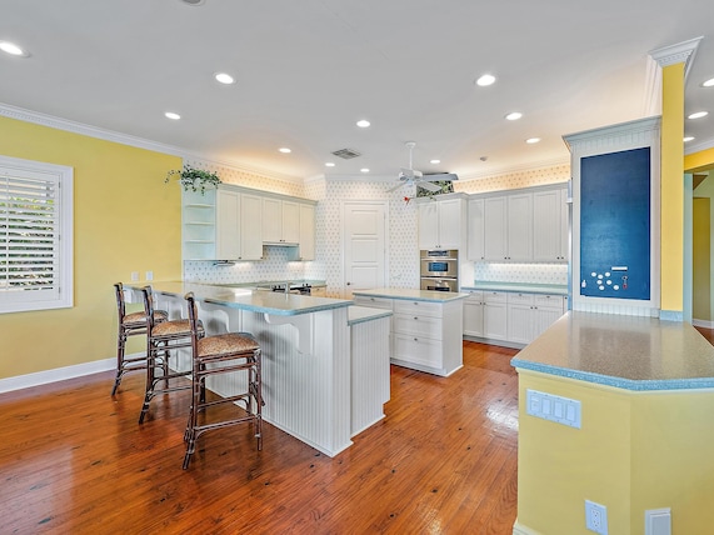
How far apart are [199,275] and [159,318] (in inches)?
64.2

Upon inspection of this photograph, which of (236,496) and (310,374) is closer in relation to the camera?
(236,496)

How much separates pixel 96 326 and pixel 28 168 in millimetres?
1886

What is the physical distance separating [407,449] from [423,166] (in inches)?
182

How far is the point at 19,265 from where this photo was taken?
368 cm

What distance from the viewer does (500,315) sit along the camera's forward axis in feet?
16.9

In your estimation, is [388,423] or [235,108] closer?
[388,423]

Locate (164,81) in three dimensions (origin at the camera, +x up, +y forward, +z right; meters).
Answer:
(1.67, 3.06, -1.72)

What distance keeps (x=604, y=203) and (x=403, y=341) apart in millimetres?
2578

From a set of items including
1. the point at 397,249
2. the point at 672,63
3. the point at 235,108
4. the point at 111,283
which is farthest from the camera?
the point at 397,249

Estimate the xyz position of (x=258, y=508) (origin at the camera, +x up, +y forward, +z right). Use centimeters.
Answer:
(-135, 188, -55)

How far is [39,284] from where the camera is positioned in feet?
12.5

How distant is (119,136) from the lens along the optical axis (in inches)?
170

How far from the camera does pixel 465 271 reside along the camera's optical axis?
575 centimetres

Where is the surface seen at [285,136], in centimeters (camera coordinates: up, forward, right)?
(172, 443, -93)

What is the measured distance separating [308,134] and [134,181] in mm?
2360

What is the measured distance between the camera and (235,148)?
4.93 metres

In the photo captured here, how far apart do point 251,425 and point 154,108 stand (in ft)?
11.0

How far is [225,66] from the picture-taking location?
9.21 feet

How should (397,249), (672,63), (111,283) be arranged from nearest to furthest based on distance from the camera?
(672,63) < (111,283) < (397,249)

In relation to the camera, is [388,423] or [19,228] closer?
[388,423]

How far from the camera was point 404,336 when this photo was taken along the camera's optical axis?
4.16m

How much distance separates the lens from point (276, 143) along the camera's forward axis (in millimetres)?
4684
